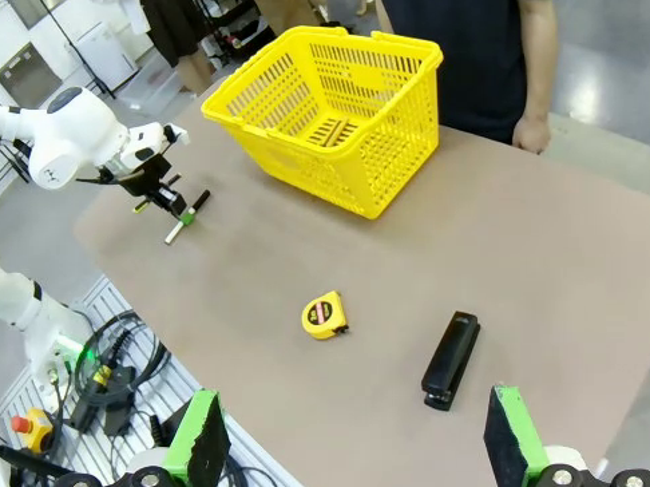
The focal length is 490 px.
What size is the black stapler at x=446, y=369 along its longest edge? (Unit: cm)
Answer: Roughly 11.9 cm at its longest.
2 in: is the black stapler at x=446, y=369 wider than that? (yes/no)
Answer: no
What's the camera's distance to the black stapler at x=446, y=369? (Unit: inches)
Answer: Around 21.4 in.
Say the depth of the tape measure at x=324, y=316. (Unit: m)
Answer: I'd say 0.661 m.
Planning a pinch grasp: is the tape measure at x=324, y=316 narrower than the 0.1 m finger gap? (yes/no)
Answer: yes
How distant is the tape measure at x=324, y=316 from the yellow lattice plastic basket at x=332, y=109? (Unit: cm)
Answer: About 46.6 cm, straight-line.
